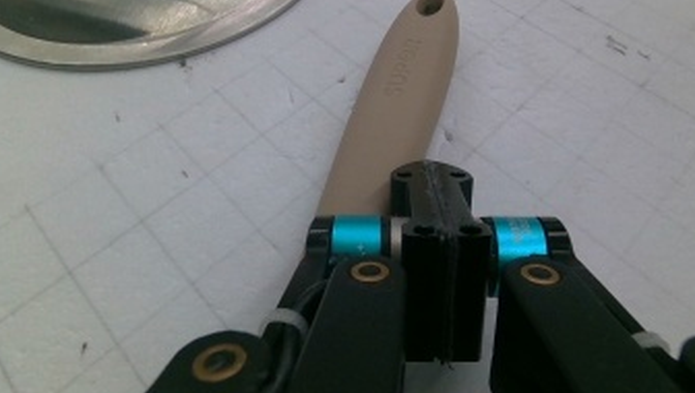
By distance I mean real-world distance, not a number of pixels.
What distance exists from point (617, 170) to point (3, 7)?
0.20 meters

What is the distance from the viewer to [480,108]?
13.3cm

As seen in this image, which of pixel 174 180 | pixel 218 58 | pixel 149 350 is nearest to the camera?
pixel 149 350

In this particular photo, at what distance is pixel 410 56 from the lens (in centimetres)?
10.8

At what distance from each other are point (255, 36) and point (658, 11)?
14.6 cm

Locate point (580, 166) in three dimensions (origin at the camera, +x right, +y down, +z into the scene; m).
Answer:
(0.065, -0.008, 0.121)

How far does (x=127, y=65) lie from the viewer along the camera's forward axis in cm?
14.8

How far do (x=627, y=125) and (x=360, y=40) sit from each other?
8.9 cm

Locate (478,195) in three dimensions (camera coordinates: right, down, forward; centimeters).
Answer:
(3.5, 0.0, 11.8)

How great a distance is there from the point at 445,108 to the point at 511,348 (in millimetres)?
86

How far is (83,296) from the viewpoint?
110 millimetres

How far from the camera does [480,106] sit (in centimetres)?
13.4

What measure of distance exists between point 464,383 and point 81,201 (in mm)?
106

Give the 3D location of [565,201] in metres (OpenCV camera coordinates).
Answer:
(0.058, 0.001, 0.116)

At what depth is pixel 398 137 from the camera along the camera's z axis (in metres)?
0.10

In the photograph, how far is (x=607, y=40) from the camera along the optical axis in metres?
0.15

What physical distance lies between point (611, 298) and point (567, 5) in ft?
0.43

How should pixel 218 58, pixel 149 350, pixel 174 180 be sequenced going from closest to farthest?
1. pixel 149 350
2. pixel 174 180
3. pixel 218 58

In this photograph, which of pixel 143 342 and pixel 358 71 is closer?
pixel 143 342

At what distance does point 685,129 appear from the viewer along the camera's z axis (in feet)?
0.41

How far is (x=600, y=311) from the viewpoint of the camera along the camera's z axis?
0.06m

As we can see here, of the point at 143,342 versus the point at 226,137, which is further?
the point at 226,137
